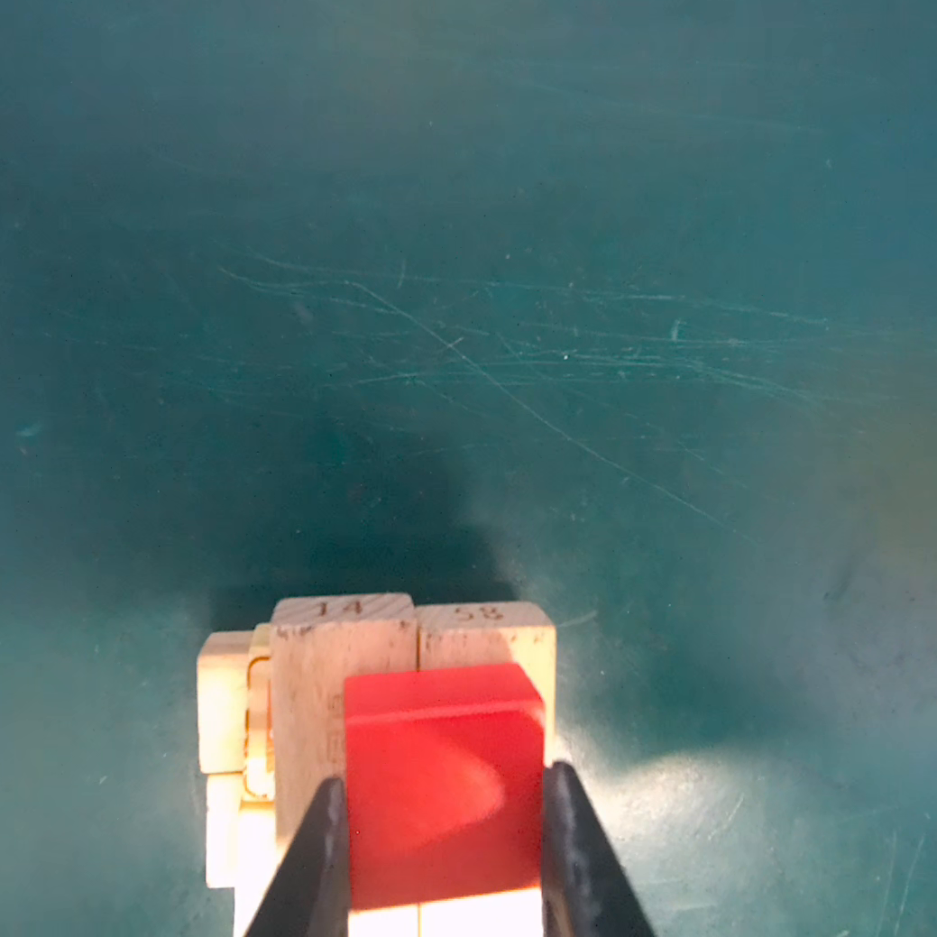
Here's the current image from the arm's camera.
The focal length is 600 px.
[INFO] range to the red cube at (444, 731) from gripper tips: 0.4 inches
